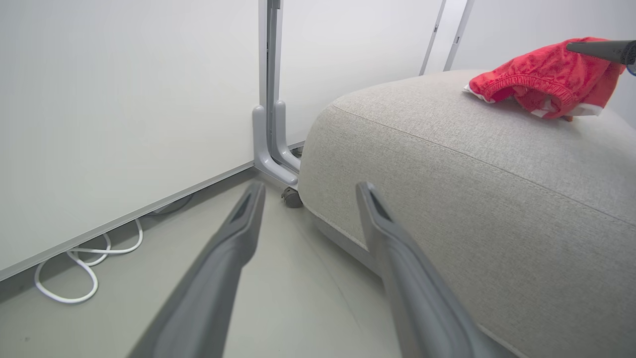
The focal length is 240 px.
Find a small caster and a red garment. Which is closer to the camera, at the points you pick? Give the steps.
Small caster: at (290, 195), depth ≈ 66.3 cm
Red garment: at (555, 78), depth ≈ 32.5 cm
Comparison: 32.5 < 66.3
Closer to the camera: red garment
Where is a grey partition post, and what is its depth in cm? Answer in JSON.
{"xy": [266, 164], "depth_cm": 72.2}
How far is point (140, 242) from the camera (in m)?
0.534
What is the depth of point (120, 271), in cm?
47.3
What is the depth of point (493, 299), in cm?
30.5
